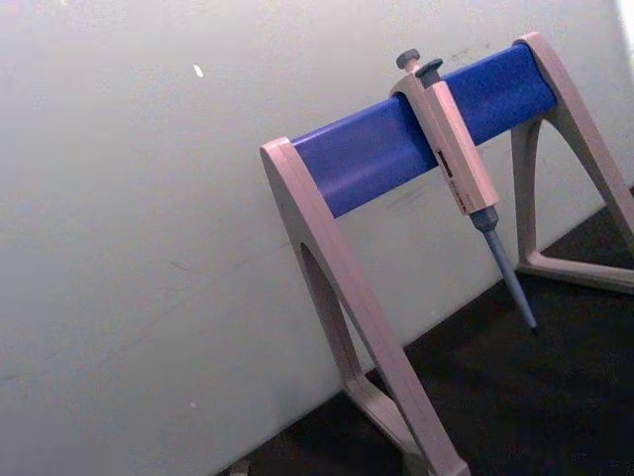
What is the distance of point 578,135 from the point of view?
350mm

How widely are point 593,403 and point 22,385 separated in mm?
494

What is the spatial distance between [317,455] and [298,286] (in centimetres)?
17.2

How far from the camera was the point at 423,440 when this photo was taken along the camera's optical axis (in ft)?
0.912

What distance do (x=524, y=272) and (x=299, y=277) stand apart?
0.945 feet

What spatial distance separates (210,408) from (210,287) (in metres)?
0.134

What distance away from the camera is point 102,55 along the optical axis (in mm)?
360

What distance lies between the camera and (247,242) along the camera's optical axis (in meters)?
0.419

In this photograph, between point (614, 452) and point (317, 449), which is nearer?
point (614, 452)

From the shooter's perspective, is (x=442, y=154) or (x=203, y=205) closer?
(x=442, y=154)

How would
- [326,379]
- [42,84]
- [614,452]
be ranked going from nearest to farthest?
[614,452], [42,84], [326,379]

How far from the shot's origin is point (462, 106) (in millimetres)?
328

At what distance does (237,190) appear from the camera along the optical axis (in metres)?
0.413

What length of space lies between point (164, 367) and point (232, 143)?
0.792ft

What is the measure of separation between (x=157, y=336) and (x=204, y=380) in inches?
2.78

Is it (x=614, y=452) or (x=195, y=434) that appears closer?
(x=614, y=452)

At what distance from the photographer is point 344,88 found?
44.6cm

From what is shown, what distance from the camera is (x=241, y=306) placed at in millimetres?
421

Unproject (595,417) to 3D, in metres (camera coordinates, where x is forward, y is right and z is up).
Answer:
(0.295, 0.212, -0.142)

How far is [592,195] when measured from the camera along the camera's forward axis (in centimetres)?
58.6

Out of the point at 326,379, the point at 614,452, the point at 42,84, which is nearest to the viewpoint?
the point at 614,452

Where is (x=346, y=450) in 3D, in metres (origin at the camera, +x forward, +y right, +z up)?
(0.372, 0.026, -0.209)

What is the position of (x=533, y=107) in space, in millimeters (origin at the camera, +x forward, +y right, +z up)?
(350, 194, 112)
